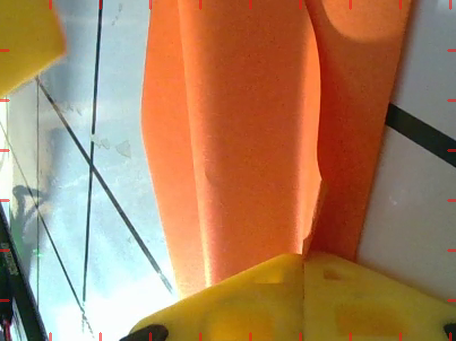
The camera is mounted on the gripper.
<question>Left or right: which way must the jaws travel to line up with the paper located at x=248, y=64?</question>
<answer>That's left.</answer>
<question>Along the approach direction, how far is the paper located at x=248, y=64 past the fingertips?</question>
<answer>2 cm or so.</answer>
